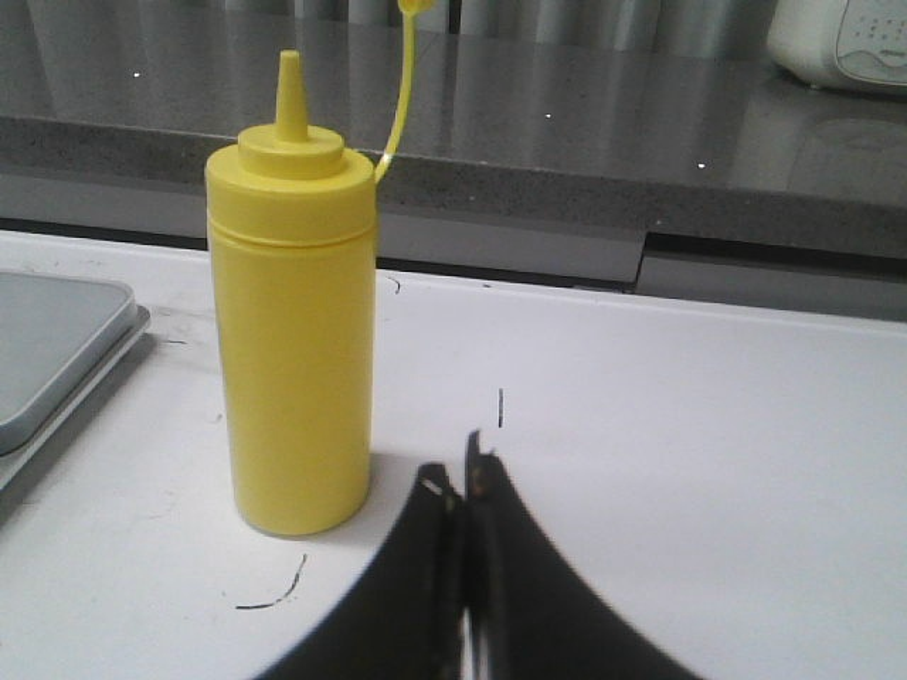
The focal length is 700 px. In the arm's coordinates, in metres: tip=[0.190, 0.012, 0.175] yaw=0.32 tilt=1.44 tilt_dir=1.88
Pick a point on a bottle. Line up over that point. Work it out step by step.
Bottle: at (291, 194)
Going straight down, the gripper lands: below the image
Error right in the image ≈ -0.055 m
Error up in the image ≈ 0.138 m
Image right, in the arm's axes = (cos(yaw), sin(yaw)) = (cos(0.32), sin(0.32)) = (0.949, 0.315)
Image up, in the arm's axes = (-sin(yaw), cos(yaw)) = (-0.315, 0.949)
Move = error right × image right + error up × image up = -0.055 × (0.949, 0.315) + 0.138 × (-0.315, 0.949) = (-0.096, 0.114) m
New position = tip + move = (0.190, 0.012) + (-0.096, 0.114) = (0.094, 0.126) m
Length of the move = √((-0.096)² + 0.114²) = 0.149 m
Already lined up (within 0.02 m)? 0.149 ≥ 0.02, so no
